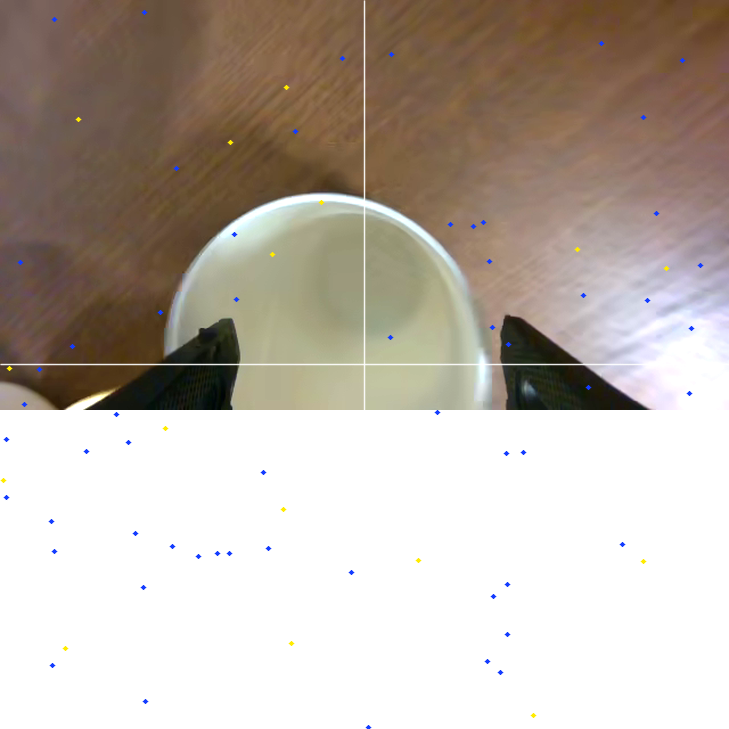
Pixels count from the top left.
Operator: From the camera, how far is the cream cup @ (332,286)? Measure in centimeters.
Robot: about 17.1 cm
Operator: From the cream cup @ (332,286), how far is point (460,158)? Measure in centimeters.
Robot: about 8.2 cm
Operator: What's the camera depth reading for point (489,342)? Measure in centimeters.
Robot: about 16.3 cm
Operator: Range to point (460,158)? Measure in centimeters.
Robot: about 16.3 cm
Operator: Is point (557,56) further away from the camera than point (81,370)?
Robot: no
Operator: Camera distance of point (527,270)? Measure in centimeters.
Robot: about 16.0 cm
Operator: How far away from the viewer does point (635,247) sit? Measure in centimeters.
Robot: about 15.3 cm
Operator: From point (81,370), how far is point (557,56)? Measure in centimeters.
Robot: about 28.2 cm
